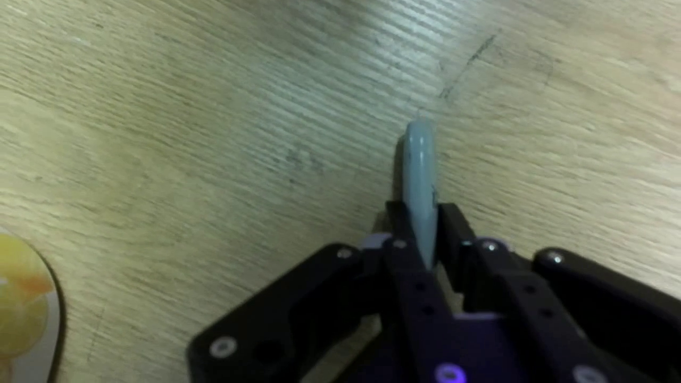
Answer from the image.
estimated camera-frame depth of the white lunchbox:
not in view
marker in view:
yes
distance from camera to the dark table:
not in the image
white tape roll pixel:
can't see any white tape roll
